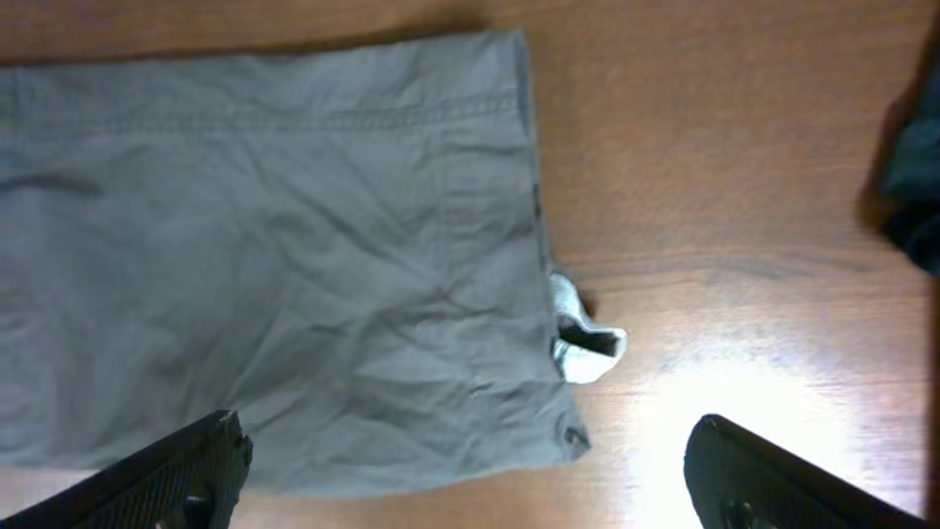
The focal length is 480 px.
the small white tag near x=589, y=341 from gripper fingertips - 23.4cm.
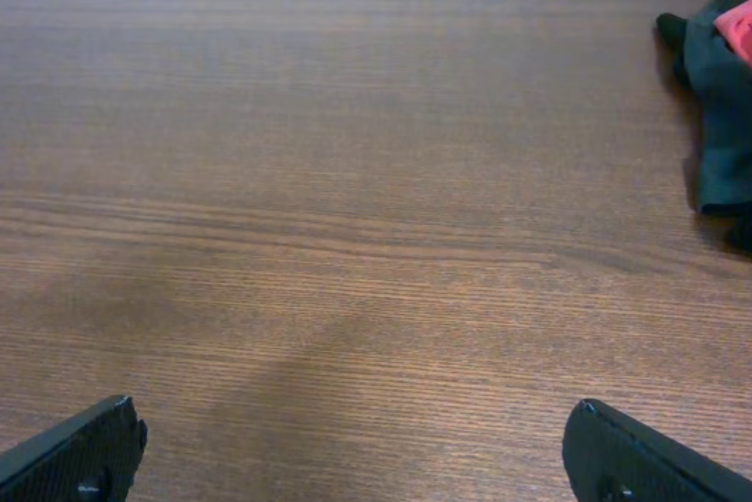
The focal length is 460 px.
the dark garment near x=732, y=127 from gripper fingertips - 36.1cm.
